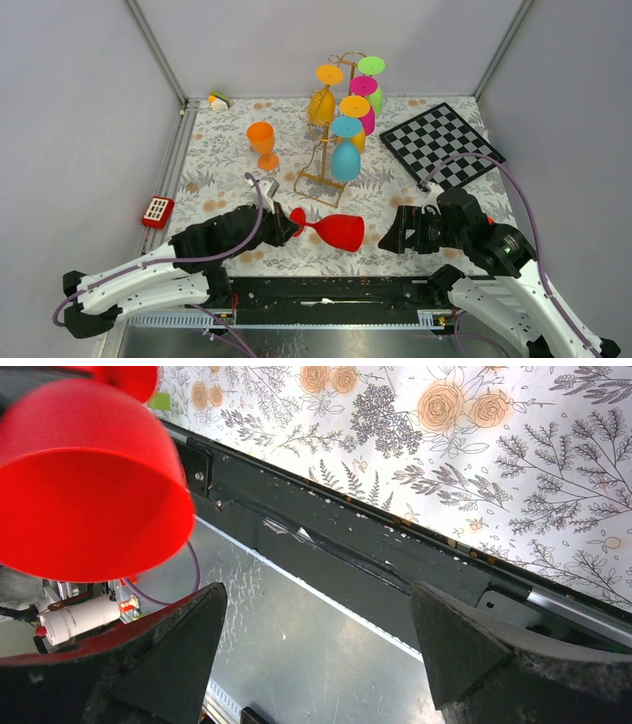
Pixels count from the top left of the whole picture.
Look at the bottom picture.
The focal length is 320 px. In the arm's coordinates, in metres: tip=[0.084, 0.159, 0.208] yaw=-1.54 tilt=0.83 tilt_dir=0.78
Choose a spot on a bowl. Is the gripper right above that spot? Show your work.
Bowl: at (82, 478)
Going straight down, the gripper lands at: (448, 515)
Error right in the image ≈ -0.122 m
Error up in the image ≈ 0.048 m
Image right, in the arm's axes = (cos(yaw), sin(yaw)) = (cos(-1.54), sin(-1.54)) = (0.031, -1.000)
Image up, in the arm's axes = (-sin(yaw), cos(yaw)) = (1.000, 0.031)
Move = error right × image right + error up × image up = -0.122 × (0.031, -1.000) + 0.048 × (1.000, 0.031) = (0.044, 0.123) m
New position = tip + move = (0.084, 0.159) + (0.044, 0.123) = (0.128, 0.282) m
Length of the move = √(0.044² + 0.123²) = 0.131 m
Lined up (within 0.02 m)? 0.131 ≥ 0.02, so no
